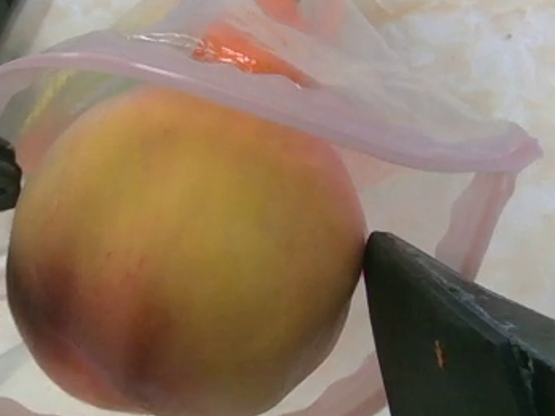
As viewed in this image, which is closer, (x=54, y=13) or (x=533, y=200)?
(x=533, y=200)

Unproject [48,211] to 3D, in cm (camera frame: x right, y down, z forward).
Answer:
(-4.3, 0.1, 12.4)

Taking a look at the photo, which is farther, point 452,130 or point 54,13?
point 54,13

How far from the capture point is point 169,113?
12.7 cm

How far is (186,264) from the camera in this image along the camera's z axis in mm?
120

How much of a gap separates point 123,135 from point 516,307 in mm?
72

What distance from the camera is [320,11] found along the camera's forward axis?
1.339ft

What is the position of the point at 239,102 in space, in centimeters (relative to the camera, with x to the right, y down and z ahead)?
(-0.8, -2.0, 13.0)

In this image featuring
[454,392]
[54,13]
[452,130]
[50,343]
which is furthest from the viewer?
[54,13]

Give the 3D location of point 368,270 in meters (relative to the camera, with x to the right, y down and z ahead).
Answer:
(0.019, 0.013, 0.152)

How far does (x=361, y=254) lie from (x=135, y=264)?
0.165 feet

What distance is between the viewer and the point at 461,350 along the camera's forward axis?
104 millimetres

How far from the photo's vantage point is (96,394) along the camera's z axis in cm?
13.2

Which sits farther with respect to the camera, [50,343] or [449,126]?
[449,126]

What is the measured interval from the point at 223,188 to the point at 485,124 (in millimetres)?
272

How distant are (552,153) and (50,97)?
29.6 cm

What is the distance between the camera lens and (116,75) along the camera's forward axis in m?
0.135

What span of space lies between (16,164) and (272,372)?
0.070 meters

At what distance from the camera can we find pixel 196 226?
0.121m

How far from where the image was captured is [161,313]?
121mm

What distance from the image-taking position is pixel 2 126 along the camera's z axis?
140 millimetres

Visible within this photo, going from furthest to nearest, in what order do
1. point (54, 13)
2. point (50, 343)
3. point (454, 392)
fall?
point (54, 13) > point (50, 343) > point (454, 392)
